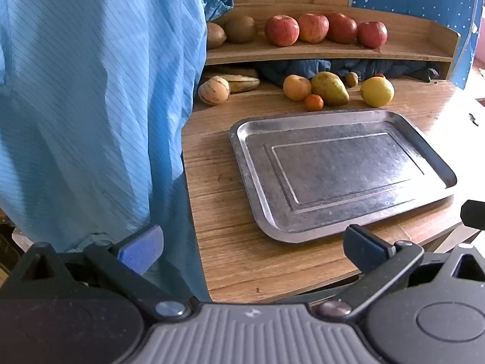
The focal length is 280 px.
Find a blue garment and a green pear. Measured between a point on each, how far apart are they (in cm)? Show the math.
Blue garment: pixel (71, 65), depth ~ 19.9 cm
Green pear: pixel (330, 88), depth ~ 48.5 cm
Offset across the image ~ 30.0 cm
Depth offset = 48.5 - 19.9 = 28.6 cm
Distance = sqrt(offset across the image**2 + depth offset**2) = sqrt(30.0**2 + 28.6**2) = 41.4 cm
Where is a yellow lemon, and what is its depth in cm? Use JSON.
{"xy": [377, 92], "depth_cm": 49.9}
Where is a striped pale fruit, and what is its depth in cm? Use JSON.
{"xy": [213, 90], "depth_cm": 45.9}
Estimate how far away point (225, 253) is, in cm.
30.7
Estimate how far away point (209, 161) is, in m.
0.42
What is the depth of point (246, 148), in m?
0.42
